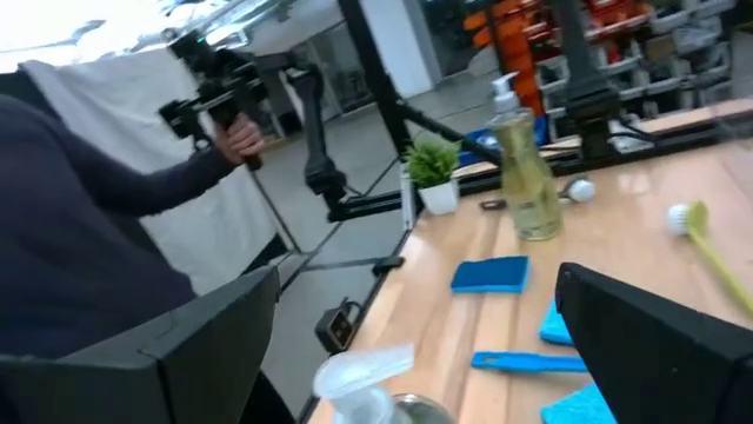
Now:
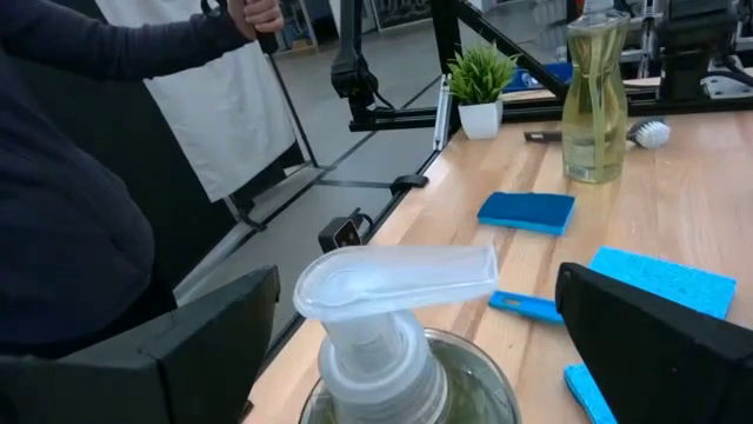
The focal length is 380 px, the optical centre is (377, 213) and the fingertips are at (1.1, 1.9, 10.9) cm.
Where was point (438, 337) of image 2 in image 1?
[417, 401]
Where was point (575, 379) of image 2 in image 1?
[549, 418]
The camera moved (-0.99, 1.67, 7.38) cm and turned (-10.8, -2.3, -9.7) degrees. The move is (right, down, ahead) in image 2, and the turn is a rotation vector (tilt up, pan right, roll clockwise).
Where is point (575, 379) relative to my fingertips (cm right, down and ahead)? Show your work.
In image 1: (549, 418)
Lens distortion: small
Without the rotation = (549, 418) rotated by (10.8, 2.3, 9.7) degrees = (523, 361)
Shift in x = 523 − 575 = -52 px
Pixels from centre = 523 − 377 = 146 px
Depth = (focal length × move right − pixels from centre × move ahead) ÷ shift = (380 × (-0.99) − 146 × 7.38) ÷ (-52) = (-376.2 − 1077.48) ÷ (-52) = -1453.68 ÷ (-52) = 28.0 cm
Right of the camera ≈ 14.8 cm
Down from the camera ≈ 12.5 cm
From the fingertips = (right, down, depth) − fingertips = (14.8, 12.5, 28.0) − (1.1, 1.9, 10.9) = (13.7, 10.6, 17.1) cm
Is that point where the fingertips would close? no
